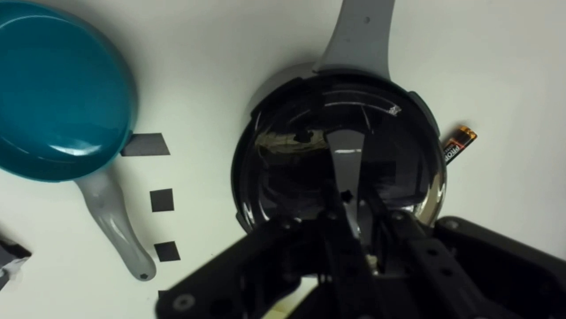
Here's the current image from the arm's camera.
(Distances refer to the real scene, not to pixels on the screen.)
The point at (79, 33) and the point at (196, 279) are 20 cm apart.
The range from the camera to the point at (406, 224) is 12 cm.
Straight-line distance, the point at (215, 144) to the point at (53, 219): 15 cm.
Out of the point at (504, 244) and the point at (79, 33), closest to the camera is the point at (504, 244).
The distance between the lens and the point at (215, 144) is 25 cm.
Between the point at (53, 219) and the point at (30, 82), the one lying at greater depth is the point at (53, 219).
From the look of it, the point at (196, 279) is 9 cm from the camera.
